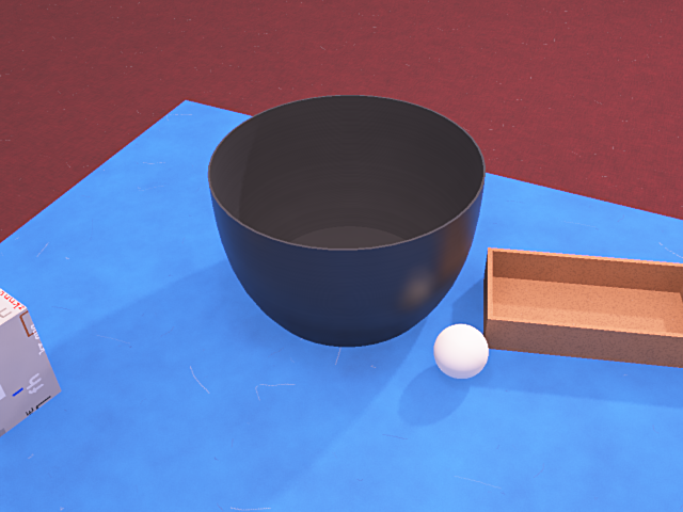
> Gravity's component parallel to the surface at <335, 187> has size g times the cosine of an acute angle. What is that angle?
20°
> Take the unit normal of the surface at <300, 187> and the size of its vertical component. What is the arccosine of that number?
74°
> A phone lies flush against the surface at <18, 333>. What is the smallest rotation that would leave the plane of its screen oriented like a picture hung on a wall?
0°
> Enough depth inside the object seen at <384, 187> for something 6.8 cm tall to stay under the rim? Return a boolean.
true
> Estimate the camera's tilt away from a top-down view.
49°
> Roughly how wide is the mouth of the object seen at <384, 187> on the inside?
21.8 cm
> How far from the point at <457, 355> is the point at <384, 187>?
21.8 cm
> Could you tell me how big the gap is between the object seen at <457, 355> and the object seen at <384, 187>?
2.0 cm
